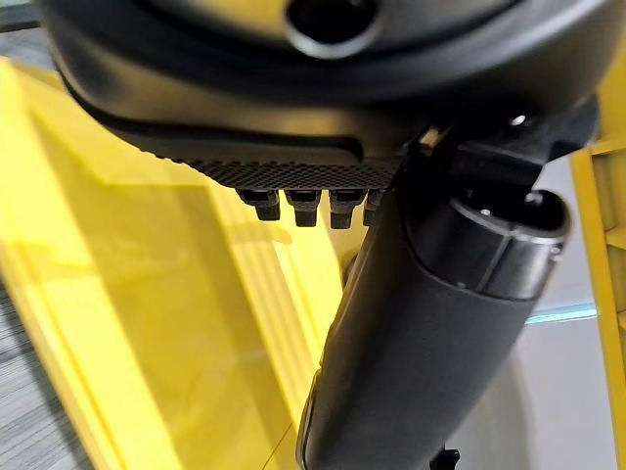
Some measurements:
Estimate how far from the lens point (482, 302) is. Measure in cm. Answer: Estimated at 6.8 cm.
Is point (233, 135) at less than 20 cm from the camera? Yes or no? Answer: yes
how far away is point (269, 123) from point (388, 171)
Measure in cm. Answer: My estimate is 3.3 cm.
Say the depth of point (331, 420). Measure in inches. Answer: The depth is 3.7 in.
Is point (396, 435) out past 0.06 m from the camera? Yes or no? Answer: yes
